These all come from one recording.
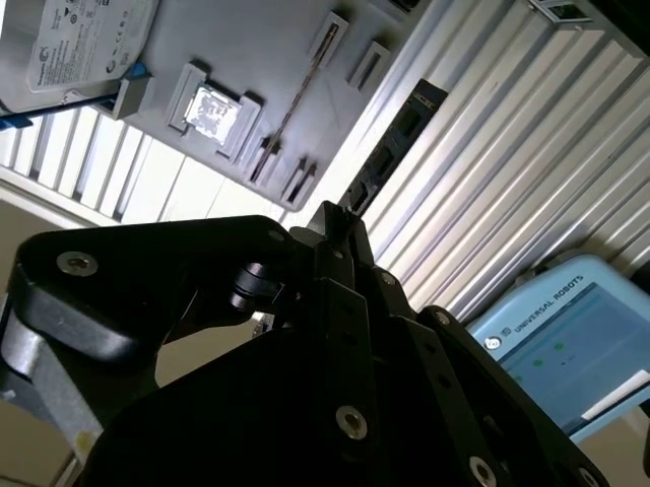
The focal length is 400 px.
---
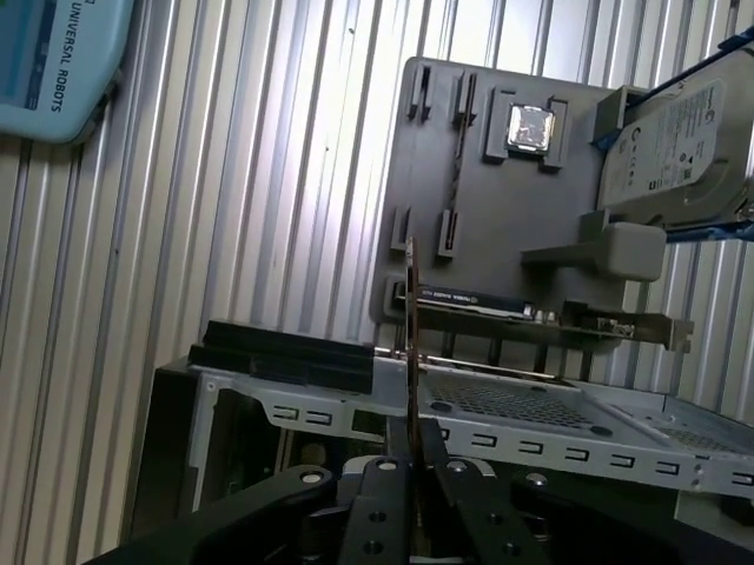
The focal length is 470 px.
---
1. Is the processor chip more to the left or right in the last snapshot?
Right.
